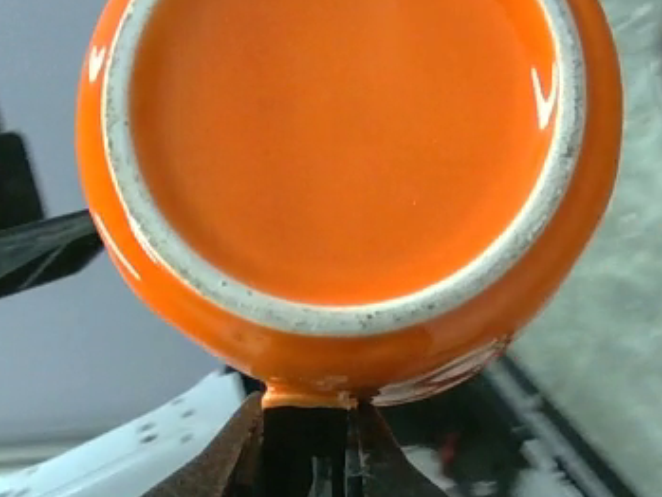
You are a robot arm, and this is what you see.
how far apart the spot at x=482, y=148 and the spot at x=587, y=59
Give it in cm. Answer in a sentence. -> Measured point to point, the spot at x=482, y=148 and the spot at x=587, y=59 are 1.8cm apart.
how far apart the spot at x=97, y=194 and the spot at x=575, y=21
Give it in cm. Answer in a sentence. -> Measured point to point, the spot at x=97, y=194 and the spot at x=575, y=21 are 7.0cm apart.
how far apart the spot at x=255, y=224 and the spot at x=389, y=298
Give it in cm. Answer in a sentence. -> Measured point to point, the spot at x=255, y=224 and the spot at x=389, y=298 are 2.1cm apart.
